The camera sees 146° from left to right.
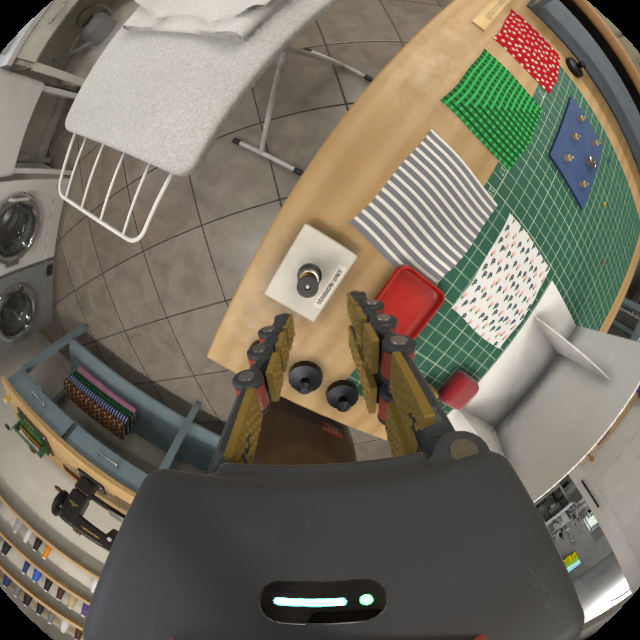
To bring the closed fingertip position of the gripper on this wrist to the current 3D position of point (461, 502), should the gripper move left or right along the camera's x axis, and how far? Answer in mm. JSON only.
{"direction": "right", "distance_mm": 26}

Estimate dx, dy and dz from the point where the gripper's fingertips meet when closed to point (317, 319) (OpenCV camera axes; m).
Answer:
(-0.005, -0.010, 0.211)

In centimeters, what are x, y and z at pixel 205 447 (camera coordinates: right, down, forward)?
(-78.7, 87.6, 145.1)

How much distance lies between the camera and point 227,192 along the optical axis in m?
1.034

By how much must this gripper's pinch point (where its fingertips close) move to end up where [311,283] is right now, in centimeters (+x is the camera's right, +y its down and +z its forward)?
(-1.0, -4.8, 9.7)

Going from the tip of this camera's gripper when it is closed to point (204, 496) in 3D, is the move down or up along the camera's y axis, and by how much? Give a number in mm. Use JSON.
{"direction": "down", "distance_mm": 27}

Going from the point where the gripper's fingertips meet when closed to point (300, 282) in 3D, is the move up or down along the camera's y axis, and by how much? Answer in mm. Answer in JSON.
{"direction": "up", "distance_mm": 49}

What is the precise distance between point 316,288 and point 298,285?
0.020 meters

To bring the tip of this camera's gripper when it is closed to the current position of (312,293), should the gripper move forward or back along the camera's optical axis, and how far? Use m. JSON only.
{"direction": "forward", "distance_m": 0.102}

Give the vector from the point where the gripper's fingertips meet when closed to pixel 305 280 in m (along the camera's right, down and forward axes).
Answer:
(-0.016, -0.051, 0.096)

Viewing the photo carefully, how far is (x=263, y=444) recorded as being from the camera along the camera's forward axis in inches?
18.34

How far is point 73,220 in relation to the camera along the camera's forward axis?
1005mm

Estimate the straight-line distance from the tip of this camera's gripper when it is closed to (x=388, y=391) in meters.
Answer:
0.070

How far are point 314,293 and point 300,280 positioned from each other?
0.021 metres

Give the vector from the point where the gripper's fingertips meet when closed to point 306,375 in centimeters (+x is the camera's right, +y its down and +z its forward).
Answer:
(-2.3, 8.0, 22.8)

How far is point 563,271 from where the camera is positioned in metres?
0.339

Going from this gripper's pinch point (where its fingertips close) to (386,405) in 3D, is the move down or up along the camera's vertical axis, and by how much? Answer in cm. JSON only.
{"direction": "down", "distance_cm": 3.1}

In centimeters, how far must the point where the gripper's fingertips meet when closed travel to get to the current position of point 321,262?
17.1

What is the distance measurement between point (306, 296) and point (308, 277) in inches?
0.84

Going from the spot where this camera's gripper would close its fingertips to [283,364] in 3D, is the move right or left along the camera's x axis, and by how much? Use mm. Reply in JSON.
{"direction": "left", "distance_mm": 22}
